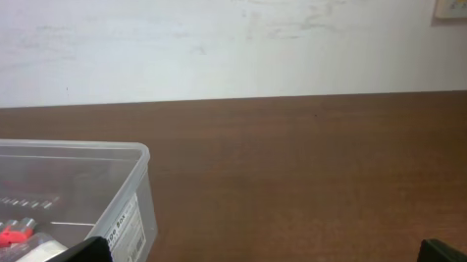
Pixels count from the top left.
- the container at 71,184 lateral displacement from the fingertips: left 7.4 inches
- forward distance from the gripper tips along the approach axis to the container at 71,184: 7.5 inches
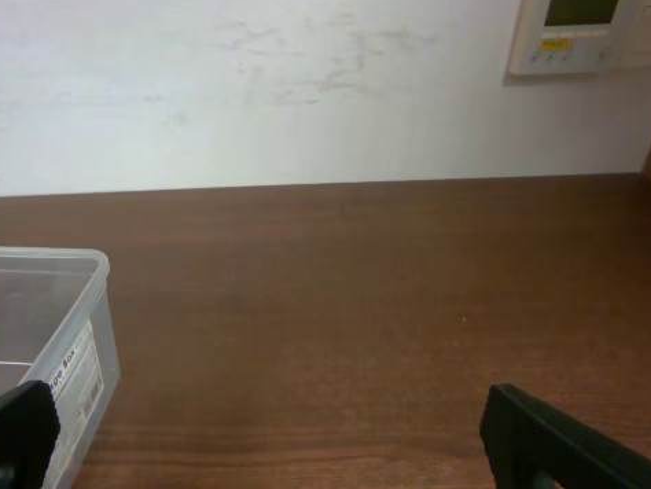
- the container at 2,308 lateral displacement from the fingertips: left 7.3 inches
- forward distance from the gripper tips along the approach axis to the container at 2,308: 7.5 inches
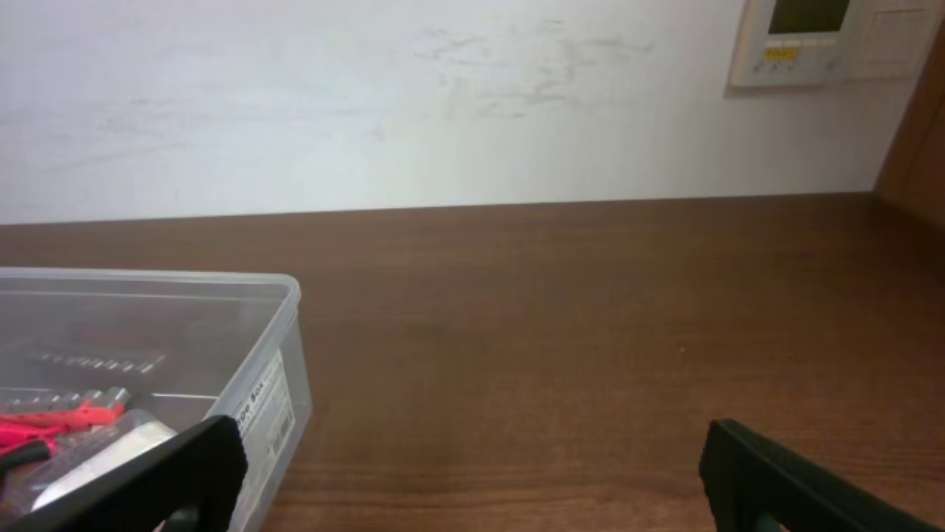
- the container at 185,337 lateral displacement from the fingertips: left 7.3 inches
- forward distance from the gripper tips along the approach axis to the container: 7.5 inches
